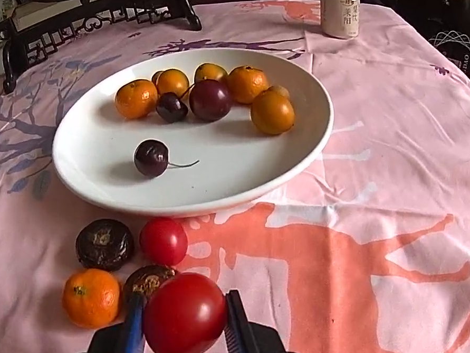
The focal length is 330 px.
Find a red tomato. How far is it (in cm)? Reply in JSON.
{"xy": [184, 318], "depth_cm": 10.3}
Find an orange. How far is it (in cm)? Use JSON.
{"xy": [90, 292], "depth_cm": 18.3}
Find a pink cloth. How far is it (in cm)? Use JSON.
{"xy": [413, 256], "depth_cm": 17.9}
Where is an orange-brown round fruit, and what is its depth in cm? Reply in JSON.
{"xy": [246, 82], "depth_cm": 28.8}
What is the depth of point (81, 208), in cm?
26.7
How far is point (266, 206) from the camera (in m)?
0.23
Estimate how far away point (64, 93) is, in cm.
43.4
